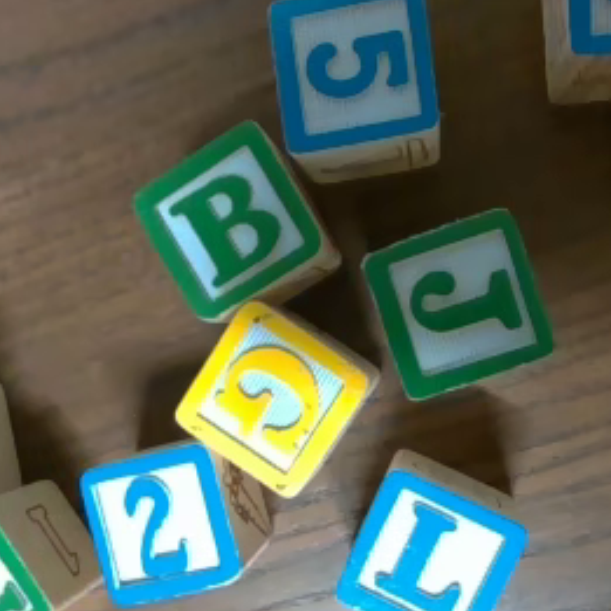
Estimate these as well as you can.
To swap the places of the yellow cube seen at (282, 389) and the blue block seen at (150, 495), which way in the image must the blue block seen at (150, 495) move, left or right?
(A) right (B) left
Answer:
(A) right
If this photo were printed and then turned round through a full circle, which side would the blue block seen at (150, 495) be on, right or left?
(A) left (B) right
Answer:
(A) left
